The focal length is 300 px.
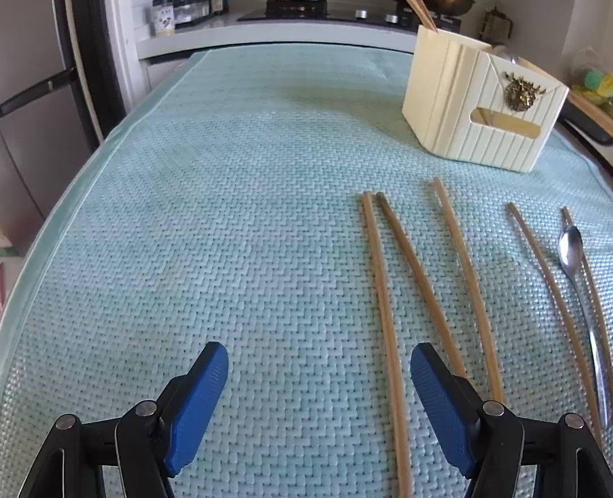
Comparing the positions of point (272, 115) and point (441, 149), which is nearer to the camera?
point (441, 149)

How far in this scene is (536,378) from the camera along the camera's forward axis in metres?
0.14

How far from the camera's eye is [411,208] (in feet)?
0.77

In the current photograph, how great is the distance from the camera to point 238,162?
0.27 metres

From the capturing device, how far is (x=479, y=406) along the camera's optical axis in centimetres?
6.8

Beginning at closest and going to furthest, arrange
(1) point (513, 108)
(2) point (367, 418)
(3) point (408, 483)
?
1. (3) point (408, 483)
2. (2) point (367, 418)
3. (1) point (513, 108)

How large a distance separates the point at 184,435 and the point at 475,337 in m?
0.16

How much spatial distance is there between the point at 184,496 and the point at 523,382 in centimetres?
19.5

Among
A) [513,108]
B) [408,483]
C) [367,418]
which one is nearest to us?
[408,483]

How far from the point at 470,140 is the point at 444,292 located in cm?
18.4

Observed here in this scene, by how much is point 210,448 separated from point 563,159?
56.0 cm

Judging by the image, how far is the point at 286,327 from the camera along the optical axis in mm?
163

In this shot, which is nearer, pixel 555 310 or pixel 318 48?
pixel 555 310

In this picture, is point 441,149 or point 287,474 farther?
point 441,149

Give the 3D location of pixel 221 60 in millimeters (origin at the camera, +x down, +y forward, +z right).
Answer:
(-391, 524, -178)

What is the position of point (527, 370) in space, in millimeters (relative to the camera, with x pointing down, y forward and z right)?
(73, 140, 136)

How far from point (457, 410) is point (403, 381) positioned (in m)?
0.08

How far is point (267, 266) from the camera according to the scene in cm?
19.2

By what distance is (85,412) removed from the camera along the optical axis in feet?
0.39

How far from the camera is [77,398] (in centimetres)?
12.3

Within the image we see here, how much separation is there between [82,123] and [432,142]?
0.87 metres

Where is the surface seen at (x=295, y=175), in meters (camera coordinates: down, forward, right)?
(-0.063, 0.255, -0.010)

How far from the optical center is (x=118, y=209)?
8.90 inches
